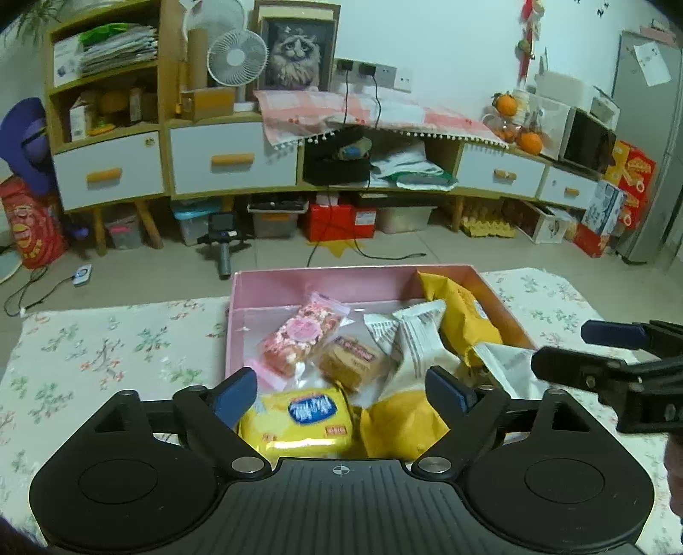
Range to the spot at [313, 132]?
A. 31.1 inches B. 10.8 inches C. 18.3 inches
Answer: A
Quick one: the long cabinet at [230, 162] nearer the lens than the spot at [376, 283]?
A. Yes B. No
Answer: B
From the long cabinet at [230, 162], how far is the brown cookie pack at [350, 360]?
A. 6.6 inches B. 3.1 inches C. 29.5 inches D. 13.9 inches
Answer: C
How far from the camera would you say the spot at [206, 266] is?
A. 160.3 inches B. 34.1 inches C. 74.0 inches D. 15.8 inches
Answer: B
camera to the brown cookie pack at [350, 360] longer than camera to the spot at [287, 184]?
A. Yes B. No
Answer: B
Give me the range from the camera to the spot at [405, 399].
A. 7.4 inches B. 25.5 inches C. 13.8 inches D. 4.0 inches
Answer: A
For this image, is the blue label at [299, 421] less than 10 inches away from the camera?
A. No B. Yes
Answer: B
